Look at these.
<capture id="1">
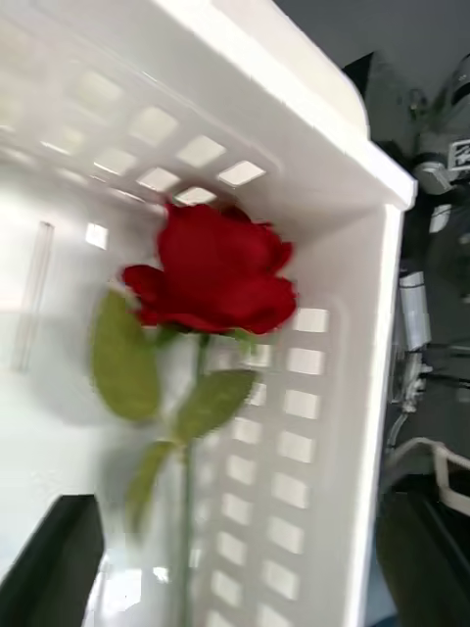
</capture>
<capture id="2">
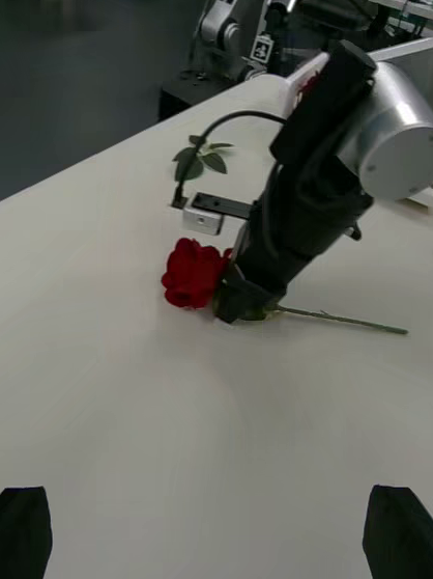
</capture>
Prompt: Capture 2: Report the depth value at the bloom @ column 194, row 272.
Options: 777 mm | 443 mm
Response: 443 mm

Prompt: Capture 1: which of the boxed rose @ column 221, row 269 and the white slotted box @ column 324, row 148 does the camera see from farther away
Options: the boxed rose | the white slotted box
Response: the boxed rose

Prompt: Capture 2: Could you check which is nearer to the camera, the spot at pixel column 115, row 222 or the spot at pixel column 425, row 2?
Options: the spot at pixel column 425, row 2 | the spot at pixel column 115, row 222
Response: the spot at pixel column 115, row 222

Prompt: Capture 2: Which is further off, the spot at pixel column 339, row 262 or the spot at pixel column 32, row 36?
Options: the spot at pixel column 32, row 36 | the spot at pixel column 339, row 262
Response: the spot at pixel column 32, row 36

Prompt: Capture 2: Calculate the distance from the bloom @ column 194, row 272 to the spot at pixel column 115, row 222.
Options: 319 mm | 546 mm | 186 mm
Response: 186 mm

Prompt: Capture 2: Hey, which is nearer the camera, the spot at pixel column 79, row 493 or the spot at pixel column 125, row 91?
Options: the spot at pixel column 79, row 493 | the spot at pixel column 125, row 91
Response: the spot at pixel column 79, row 493

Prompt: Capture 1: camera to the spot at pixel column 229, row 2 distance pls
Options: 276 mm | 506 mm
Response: 276 mm

